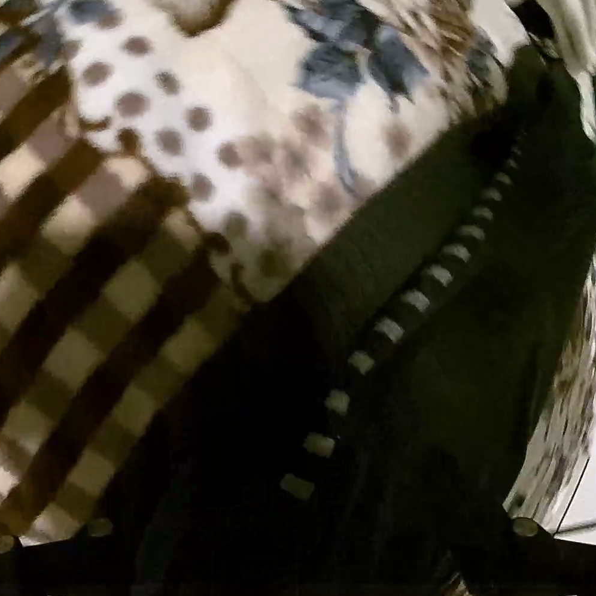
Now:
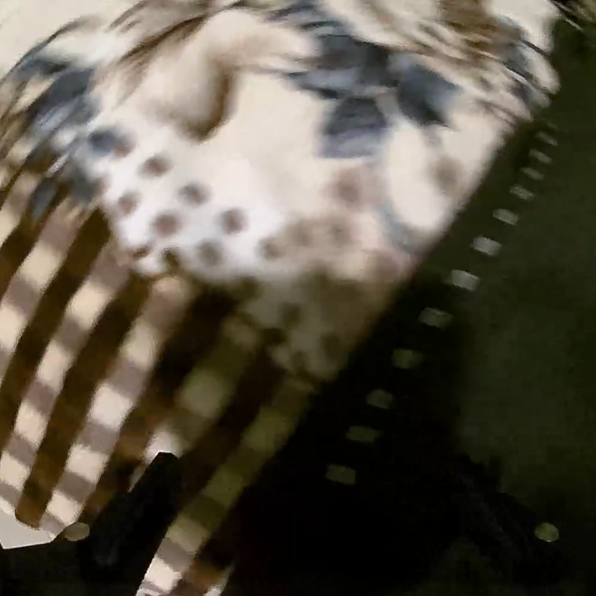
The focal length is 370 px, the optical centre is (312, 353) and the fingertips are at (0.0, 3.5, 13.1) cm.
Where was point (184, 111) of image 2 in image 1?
[180, 5]
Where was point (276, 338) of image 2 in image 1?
[218, 244]
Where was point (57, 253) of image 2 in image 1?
[1, 107]
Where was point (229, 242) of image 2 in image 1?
[191, 137]
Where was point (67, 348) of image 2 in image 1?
out of view
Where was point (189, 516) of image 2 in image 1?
[94, 448]
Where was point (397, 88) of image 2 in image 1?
[375, 53]
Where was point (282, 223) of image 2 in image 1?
[245, 134]
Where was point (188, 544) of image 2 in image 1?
[89, 482]
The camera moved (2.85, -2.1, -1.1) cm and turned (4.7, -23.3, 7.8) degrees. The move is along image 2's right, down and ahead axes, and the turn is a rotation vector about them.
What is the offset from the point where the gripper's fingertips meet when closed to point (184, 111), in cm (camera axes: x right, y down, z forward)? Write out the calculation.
Match in image 1: (180, 5)
Lens distortion: too large to triangulate
Estimated depth ≈ 13.4 cm
Right of the camera ≈ -5.8 cm
Down from the camera ≈ -11.0 cm
From the fingertips = (right, down, depth) - fingertips = (-5.8, -11.0, 13.4) - (0.0, 3.5, 13.1) = (-5.8, -14.5, 0.3) cm
Between the fingers? no
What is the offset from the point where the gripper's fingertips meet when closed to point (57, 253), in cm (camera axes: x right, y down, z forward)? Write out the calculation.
Match in image 1: (1, 107)
Lens distortion: too large to triangulate
Estimated depth ≈ 12.5 cm
Right of the camera ≈ -10.7 cm
Down from the camera ≈ -4.2 cm
From the fingertips = (right, down, depth) - fingertips = (-10.7, -4.2, 12.5) - (0.0, 3.5, 13.1) = (-10.7, -7.7, -0.6) cm
Between the fingers? no
